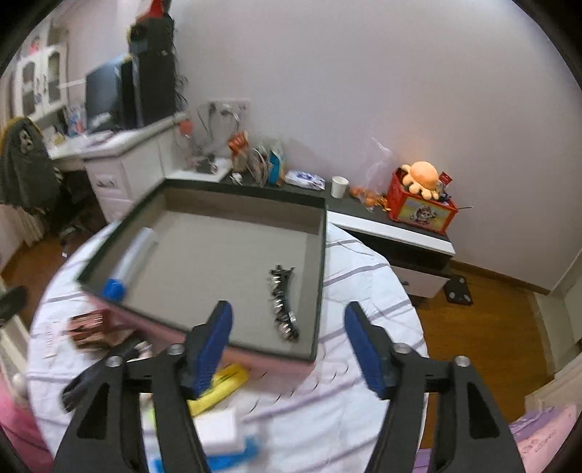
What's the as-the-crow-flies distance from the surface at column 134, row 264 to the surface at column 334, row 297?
263 millimeters.
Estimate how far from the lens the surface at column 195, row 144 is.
997 millimeters.
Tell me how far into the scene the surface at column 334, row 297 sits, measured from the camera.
264 millimeters.
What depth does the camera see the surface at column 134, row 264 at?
246 millimeters.
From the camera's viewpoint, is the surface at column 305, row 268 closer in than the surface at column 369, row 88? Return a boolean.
True
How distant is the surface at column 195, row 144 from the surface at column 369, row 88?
891 millimeters.
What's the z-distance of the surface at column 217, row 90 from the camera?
896 millimeters.
